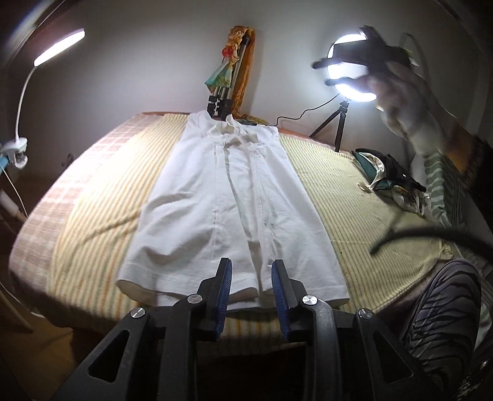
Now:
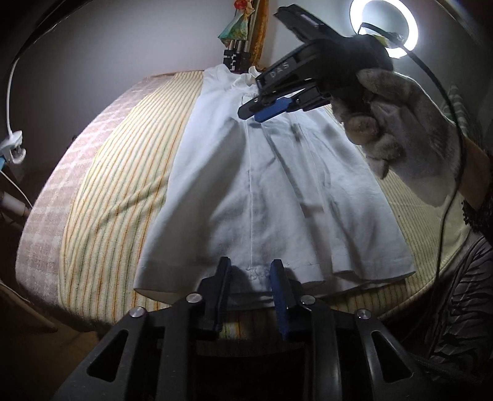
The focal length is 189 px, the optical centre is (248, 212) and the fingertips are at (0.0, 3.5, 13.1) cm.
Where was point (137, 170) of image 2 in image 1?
[120, 201]
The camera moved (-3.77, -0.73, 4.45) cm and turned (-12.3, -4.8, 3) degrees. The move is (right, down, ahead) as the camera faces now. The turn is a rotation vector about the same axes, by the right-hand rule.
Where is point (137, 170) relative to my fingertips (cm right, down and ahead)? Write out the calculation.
In image 1: (120, 201)
Lens distortion: too large to triangulate
Depth by eye ≈ 17.1 cm
Right of the camera ≈ -11.7 cm
Down from the camera ≈ -4.4 cm
Offset = (right, down, depth) - fingertips = (-11.7, -4.4, 17.1) - (0.0, 3.5, 13.1) = (-11.7, -7.9, 4.0) cm
Would the fingertips close on that exact spot? no
